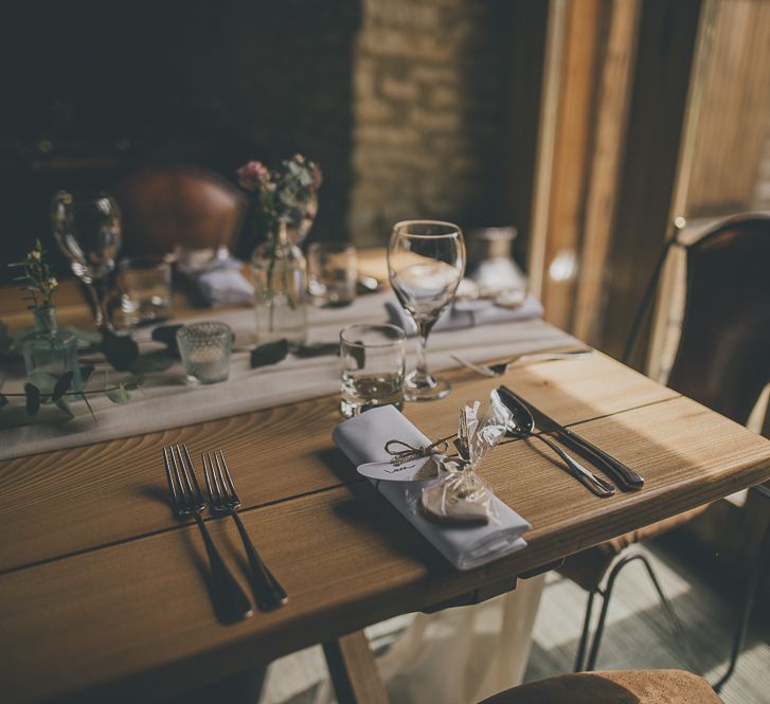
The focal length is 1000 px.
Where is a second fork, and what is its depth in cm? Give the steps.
Location: (230, 505)
Endpoints: (207, 452), (274, 607)
Size in pixels = √((274 - 207)² + (607 - 452)²) = 169 px
True size ≈ 14.5 cm
Depth = focal length × true size / size in pixels = 1000 × 14.5 / 169 = 85.8 cm
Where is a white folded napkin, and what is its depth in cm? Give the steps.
Location: (442, 537)
Endpoints: (346, 420), (503, 556)
Size in pixels = √((503 - 346)² + (556 - 420)²) = 208 px
True size ≈ 16.9 cm
Depth = focal length × true size / size in pixels = 1000 × 16.9 / 208 = 81.2 cm
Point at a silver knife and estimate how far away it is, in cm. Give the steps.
Location: (586, 448)
Endpoints: (501, 387), (641, 487)
Size in pixels = √((641 - 501)² + (487 - 387)²) = 172 px
True size ≈ 15.8 cm
Depth = focal length × true size / size in pixels = 1000 × 15.8 / 172 = 91.9 cm
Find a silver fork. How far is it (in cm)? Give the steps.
Location: (195, 506)
Endpoints: (169, 447), (237, 618)
Size in pixels = √((237 - 169)² + (618 - 447)²) = 184 px
True size ≈ 15.7 cm
Depth = focal length × true size / size in pixels = 1000 × 15.7 / 184 = 85.3 cm
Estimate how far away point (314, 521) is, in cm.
84.0
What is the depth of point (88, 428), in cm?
98.8
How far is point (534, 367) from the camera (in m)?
1.141
